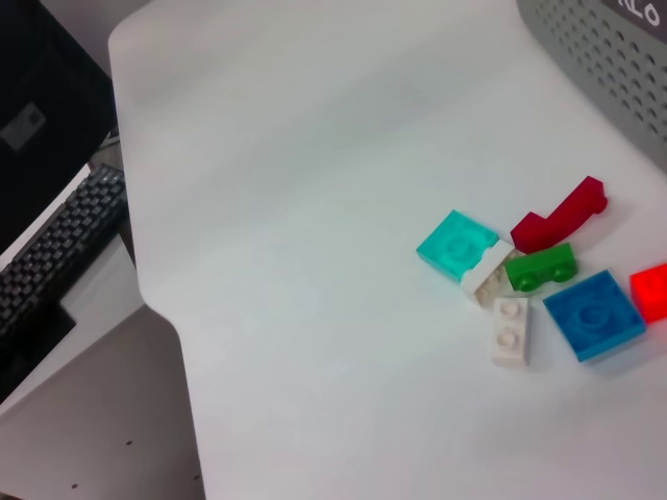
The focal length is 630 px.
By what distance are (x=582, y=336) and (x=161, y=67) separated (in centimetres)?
47.8

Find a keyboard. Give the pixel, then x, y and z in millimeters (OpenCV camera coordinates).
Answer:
(52, 251), at (-378, -3, 838)

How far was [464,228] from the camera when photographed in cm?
33.9

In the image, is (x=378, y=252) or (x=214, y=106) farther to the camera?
(x=214, y=106)

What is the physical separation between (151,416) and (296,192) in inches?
22.83

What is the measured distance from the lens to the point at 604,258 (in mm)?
309

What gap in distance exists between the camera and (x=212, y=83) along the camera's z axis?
55.2 cm

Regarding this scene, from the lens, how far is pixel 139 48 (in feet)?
2.127

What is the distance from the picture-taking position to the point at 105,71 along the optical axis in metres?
0.800

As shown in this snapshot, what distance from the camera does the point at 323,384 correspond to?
1.107 feet

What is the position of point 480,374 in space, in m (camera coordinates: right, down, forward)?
(0.067, 0.058, 0.303)

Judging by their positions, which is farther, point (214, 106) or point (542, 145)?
point (214, 106)

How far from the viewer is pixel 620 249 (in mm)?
308

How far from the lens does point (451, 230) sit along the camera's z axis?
13.47 inches

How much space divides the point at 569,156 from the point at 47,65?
1.956 feet

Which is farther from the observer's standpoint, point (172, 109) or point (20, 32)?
point (20, 32)

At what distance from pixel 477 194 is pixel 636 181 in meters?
0.081

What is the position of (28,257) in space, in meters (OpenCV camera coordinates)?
(-0.417, 0.005, 0.855)

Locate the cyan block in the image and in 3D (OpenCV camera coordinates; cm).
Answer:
[458,245], at (6.3, -0.5, 33.5)
